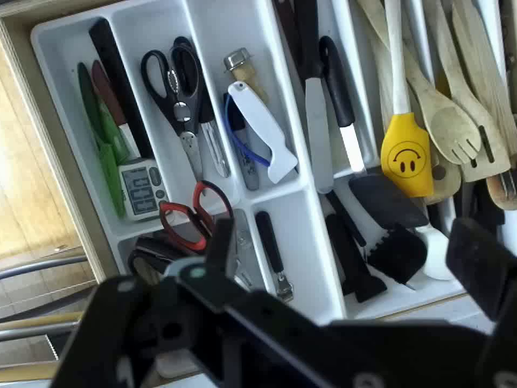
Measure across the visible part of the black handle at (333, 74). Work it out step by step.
Physical size ≈ 12.4 cm
Edge pixels: (322, 36), (349, 125)
Size in the image = √((349 − 322)² + (125 − 36)²) = 93 px
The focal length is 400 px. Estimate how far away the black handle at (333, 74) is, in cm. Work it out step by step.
Depth = focal length × physical size / size in the image = 400 × 12.4 / 93 = 53.3 cm
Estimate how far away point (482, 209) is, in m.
0.556
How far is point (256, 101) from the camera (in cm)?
50.1
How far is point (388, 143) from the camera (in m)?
0.506
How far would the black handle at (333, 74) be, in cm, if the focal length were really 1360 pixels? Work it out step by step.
Depth = focal length × physical size / size in the image = 1360 × 12.4 / 93 = 181.3 cm
